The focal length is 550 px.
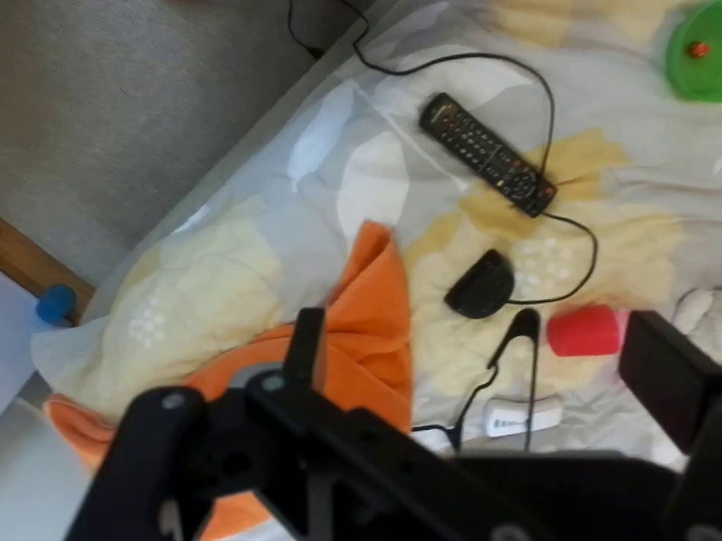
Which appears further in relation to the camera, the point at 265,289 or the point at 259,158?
the point at 259,158

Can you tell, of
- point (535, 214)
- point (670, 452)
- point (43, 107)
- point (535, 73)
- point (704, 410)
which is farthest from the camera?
point (43, 107)

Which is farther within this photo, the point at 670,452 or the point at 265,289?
the point at 670,452

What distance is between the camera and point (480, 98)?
0.68 m

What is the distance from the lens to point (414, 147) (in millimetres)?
692

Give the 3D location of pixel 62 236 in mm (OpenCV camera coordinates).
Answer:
(-737, -85, 1377)

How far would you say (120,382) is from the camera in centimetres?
77.3

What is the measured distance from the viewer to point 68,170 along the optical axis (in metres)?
1.31

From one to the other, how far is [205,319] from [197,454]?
67.5 centimetres

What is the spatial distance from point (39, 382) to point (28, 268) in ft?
1.01

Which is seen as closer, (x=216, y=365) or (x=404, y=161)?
(x=404, y=161)

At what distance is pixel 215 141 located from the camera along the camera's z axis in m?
1.32

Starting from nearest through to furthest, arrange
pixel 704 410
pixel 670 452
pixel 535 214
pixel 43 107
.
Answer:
pixel 704 410, pixel 535 214, pixel 670 452, pixel 43 107

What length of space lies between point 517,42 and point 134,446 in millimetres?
690

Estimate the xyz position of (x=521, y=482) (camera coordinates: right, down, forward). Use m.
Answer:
(0.026, 0.034, 0.089)

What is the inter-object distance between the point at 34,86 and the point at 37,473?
828mm

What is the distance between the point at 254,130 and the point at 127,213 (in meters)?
0.50

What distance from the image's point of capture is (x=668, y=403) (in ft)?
0.44

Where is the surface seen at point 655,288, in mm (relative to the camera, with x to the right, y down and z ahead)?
(441, 26, 821)

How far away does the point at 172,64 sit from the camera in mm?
1246

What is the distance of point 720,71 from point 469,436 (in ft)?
2.07

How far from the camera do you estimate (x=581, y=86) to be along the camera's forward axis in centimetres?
68.6

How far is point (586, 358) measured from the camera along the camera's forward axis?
87.2cm
